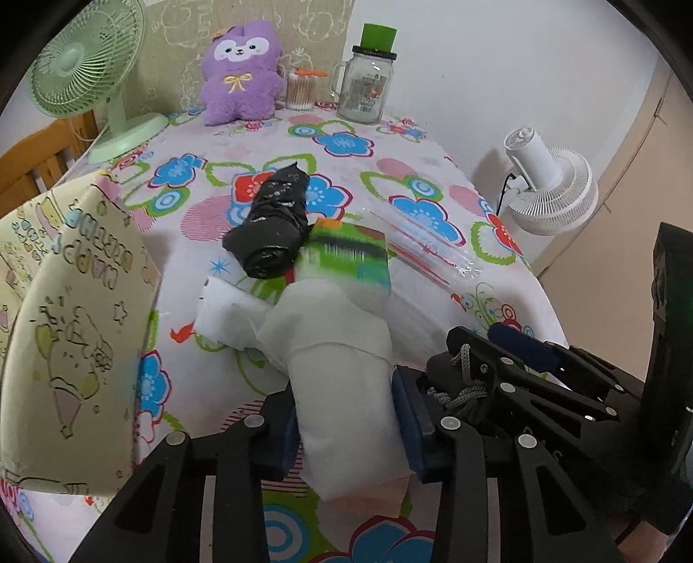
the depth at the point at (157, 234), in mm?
184 millimetres
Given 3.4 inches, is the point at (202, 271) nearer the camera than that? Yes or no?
No
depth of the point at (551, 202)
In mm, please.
470 millimetres
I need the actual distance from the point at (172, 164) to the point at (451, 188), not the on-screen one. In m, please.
0.359 metres
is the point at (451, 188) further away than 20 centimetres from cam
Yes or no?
Yes
